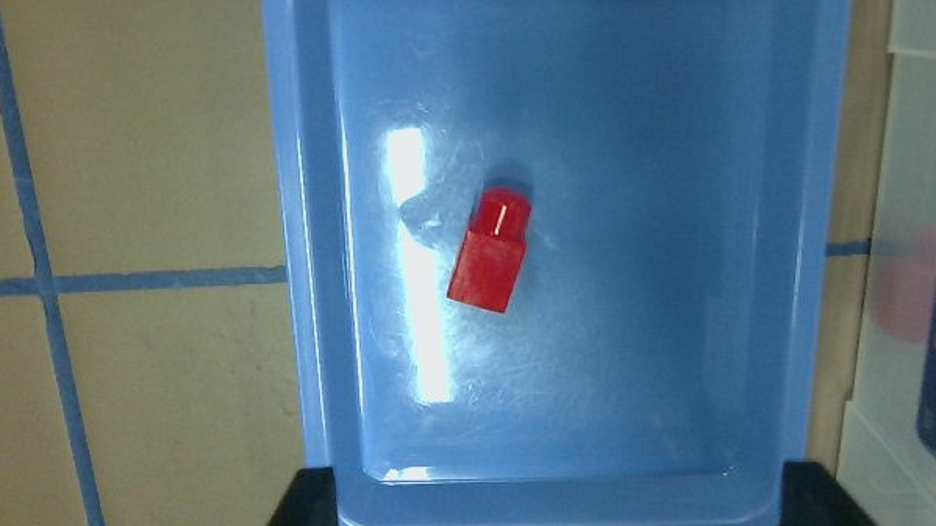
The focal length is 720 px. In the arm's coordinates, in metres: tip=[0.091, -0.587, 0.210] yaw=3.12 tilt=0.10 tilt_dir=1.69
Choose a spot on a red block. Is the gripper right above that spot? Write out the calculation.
Red block: pixel (488, 264)
Where the gripper would land: (520, 256)
Error right in the picture: about -0.016 m
Error up in the picture: about -0.003 m
Picture right, in the arm's axes = (cos(yaw), sin(yaw)) = (cos(3.12), sin(3.12)) = (-1.000, 0.022)
Picture up, in the arm's axes = (-sin(yaw), cos(yaw)) = (-0.022, -1.000)
Move = error right * picture right + error up * picture up = -0.016 * (-1.000, 0.022) + (-0.003) * (-0.022, -1.000) = (0.016, 0.003) m
Goal = tip + move = (0.091, -0.587) + (0.016, 0.003) = (0.107, -0.584) m
Length of the move = sqrt(0.016^2 + 0.003^2) = 0.016 m
Lined up (within 0.02 m)? 0.016 < 0.02, so yes
